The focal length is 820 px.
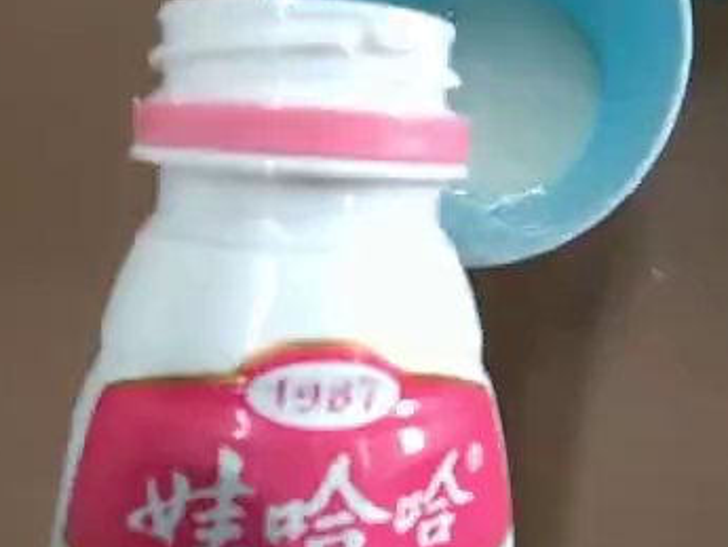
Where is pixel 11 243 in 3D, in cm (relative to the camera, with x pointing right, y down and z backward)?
(-11.1, -0.9, -25.6)

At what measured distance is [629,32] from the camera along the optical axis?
17.2cm

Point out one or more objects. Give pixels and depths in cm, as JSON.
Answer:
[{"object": "bottle", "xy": [294, 488], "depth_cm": 7.6}]

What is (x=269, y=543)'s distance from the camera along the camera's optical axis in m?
0.075

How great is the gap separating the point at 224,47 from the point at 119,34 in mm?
175

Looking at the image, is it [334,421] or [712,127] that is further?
[712,127]

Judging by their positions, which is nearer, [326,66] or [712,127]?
[326,66]

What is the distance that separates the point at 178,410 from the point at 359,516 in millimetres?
20

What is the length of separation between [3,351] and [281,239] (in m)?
0.207

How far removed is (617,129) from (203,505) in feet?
0.414

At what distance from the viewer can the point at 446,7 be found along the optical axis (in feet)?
0.681

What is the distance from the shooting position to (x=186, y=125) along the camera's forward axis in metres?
0.086

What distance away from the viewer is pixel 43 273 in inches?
10.03

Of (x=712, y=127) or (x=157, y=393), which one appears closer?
(x=157, y=393)

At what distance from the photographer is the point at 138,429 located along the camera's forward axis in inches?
3.11

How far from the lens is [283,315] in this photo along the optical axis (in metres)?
0.082

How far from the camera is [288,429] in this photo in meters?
0.077

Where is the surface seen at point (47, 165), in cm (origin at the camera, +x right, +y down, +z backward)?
(-9.7, -3.3, -25.2)
